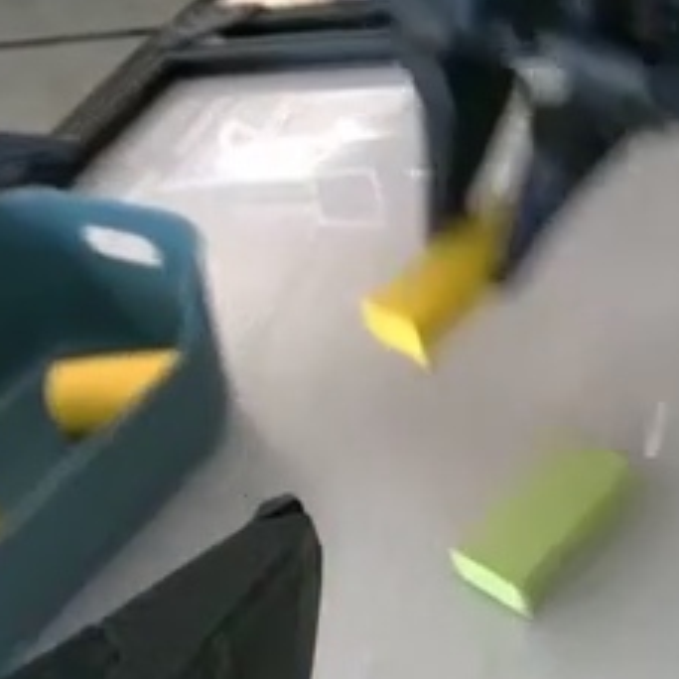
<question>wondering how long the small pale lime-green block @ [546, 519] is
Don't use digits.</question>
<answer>Sixty-three millimetres</answer>
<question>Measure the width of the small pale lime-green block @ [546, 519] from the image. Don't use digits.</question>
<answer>Twenty-eight millimetres</answer>
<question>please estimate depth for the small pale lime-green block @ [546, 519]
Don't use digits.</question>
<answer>Three hundred fifteen millimetres</answer>
